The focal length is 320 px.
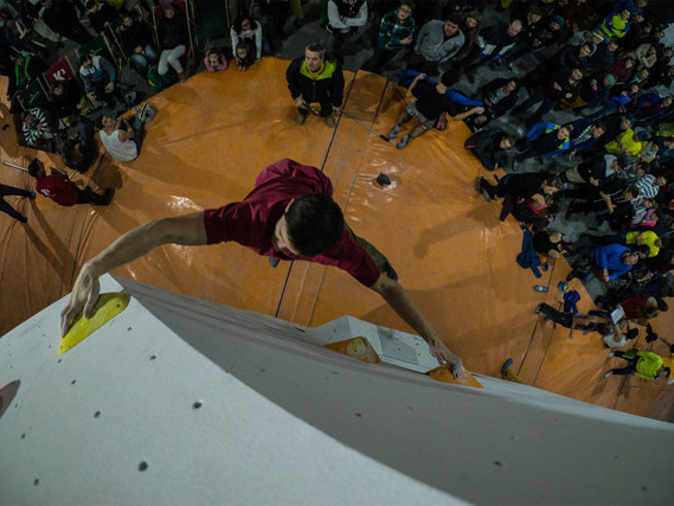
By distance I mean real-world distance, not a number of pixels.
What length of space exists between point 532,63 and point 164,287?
7179 millimetres

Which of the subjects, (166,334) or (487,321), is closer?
(166,334)

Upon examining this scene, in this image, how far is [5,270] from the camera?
4.58 metres

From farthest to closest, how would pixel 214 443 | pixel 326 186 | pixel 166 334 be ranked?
pixel 326 186 → pixel 166 334 → pixel 214 443

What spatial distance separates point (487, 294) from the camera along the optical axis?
14.8 ft

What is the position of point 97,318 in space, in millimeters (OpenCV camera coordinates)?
(-1000, 273, 1353)

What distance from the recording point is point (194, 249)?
4372 millimetres

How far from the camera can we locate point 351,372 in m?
1.24

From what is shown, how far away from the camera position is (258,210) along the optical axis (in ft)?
6.73

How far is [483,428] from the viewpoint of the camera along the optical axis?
3.18 feet

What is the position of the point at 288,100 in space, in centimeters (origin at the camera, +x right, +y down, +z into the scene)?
(-73, -231, 480)

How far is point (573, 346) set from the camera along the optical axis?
15.5 ft

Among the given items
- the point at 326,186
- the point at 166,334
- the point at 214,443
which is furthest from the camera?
the point at 326,186

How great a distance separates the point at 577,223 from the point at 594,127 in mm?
1550

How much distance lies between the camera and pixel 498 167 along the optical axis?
493 cm

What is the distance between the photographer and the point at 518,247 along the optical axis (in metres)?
4.69

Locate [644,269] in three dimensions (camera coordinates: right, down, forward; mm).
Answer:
(4898, 262, 4868)

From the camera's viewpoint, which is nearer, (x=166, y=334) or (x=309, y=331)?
(x=166, y=334)

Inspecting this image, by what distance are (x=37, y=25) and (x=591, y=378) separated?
11197mm

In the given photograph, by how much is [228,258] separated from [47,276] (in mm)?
2507

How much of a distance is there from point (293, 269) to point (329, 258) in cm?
227

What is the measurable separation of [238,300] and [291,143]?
234 cm

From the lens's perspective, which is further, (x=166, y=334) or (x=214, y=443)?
(x=166, y=334)
